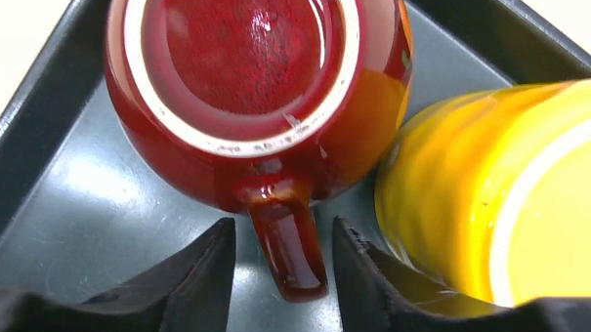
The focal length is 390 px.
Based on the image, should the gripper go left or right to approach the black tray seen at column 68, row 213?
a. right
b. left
b. left
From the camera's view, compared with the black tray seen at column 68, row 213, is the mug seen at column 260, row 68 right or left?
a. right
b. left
a. right
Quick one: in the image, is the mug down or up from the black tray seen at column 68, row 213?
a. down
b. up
b. up
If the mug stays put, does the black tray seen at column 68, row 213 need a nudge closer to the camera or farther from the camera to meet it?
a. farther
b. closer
b. closer
